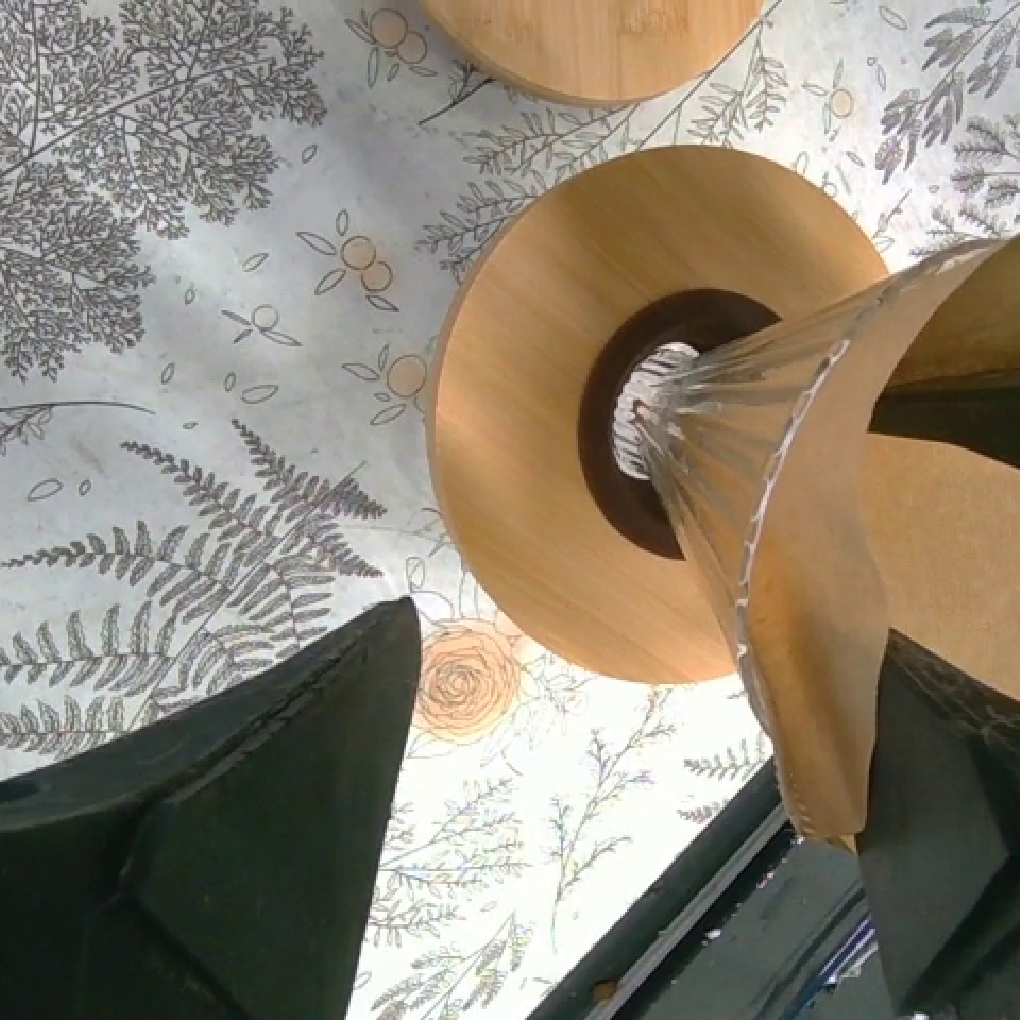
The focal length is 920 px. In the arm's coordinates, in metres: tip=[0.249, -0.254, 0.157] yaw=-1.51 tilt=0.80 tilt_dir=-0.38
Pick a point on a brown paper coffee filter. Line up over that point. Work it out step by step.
Brown paper coffee filter: at (1016, 319)
Going straight down, the gripper lands at: (530, 570)
Gap right in the image ≈ 0.061 m
Gap up in the image ≈ 0.050 m
Image right, in the arm's axes = (cos(yaw), sin(yaw)) = (cos(-1.51), sin(-1.51)) = (0.061, -0.998)
Image up, in the arm's axes = (-sin(yaw), cos(yaw)) = (0.998, 0.061)
Move = gap right × image right + gap up × image up = 0.061 × (0.061, -0.998) + 0.050 × (0.998, 0.061) = (0.054, -0.058) m
Target = tip + move = (0.249, -0.254) + (0.054, -0.058) = (0.303, -0.312) m
Distance to move = √(0.054² + (-0.058)²) = 0.079 m
Lined up to begin with (within 0.02 m)? 0.079 ≥ 0.02, so no
